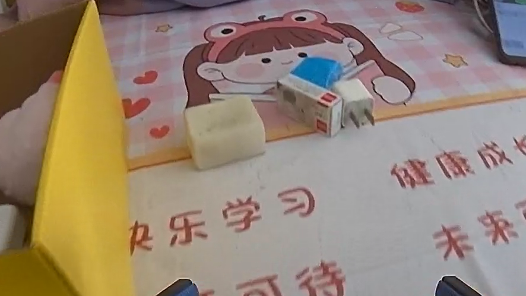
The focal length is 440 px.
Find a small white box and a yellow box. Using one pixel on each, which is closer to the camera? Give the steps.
Small white box: at (316, 107), depth ~ 33.2 cm
Yellow box: at (75, 273), depth ~ 14.5 cm
Depths: 14.5 < 33.2
Answer: yellow box
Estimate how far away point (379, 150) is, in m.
0.335
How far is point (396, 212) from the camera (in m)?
0.290
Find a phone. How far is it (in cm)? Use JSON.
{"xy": [523, 29], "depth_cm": 44.2}
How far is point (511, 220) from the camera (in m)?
0.288
